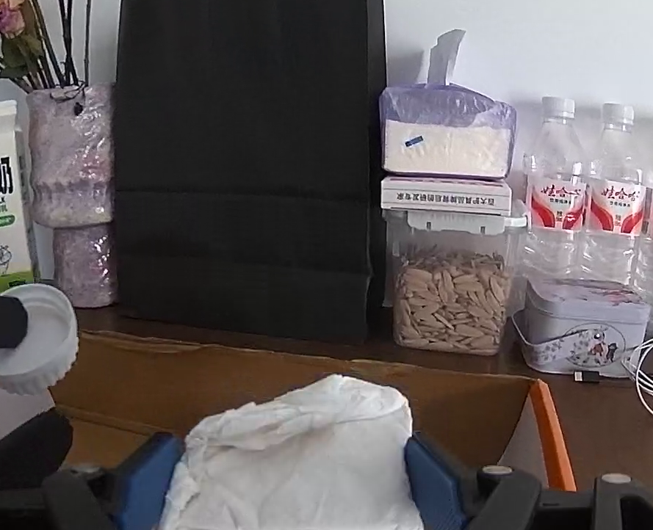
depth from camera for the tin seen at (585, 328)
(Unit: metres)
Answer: 0.410 m
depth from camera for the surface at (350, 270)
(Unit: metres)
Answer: 0.465 m
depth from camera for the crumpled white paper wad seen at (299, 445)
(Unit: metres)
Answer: 0.136 m
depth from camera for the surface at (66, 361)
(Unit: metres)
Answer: 0.177 m
